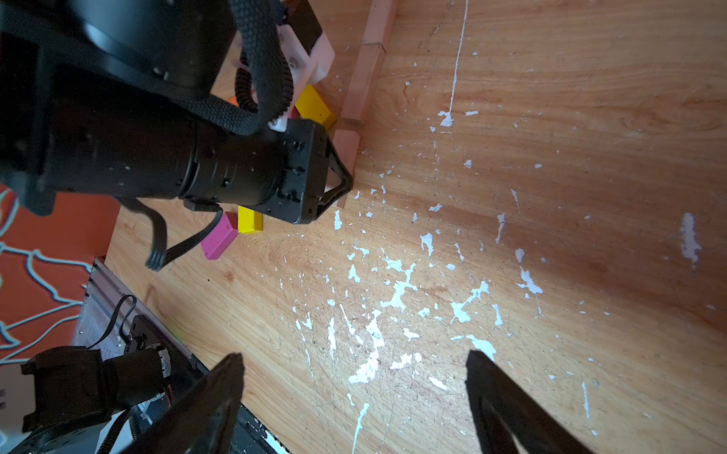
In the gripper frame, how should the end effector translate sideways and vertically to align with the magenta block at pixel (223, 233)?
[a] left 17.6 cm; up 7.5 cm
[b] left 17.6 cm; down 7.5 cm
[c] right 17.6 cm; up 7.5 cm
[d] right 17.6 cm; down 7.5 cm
b

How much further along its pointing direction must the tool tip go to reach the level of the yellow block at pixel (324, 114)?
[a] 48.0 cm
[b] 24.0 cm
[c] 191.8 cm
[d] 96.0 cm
b

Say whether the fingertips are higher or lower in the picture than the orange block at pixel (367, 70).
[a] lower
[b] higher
a

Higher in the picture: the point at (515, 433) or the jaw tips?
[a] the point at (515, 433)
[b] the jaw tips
b

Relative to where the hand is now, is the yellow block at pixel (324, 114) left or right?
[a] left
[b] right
a

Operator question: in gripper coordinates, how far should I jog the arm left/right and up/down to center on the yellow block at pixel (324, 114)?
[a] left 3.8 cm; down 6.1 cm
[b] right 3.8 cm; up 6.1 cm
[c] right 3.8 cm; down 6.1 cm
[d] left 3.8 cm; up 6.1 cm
d

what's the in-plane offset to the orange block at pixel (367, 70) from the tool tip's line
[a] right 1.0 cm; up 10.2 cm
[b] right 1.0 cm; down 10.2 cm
a

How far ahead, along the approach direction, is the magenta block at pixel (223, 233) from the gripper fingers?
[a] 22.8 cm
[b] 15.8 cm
a

